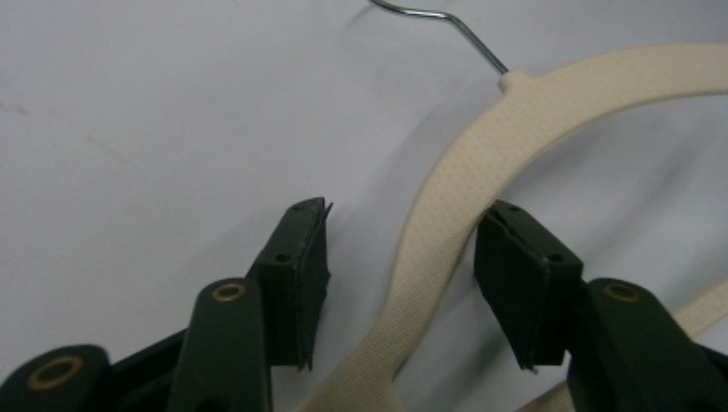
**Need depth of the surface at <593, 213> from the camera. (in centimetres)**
11.9 cm

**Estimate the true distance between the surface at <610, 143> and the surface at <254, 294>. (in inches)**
5.1 in

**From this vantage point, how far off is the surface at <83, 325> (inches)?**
3.9 in

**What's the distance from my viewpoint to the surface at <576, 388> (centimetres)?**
6.5 cm

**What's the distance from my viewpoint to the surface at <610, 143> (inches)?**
5.1 in

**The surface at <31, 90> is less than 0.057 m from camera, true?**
nope

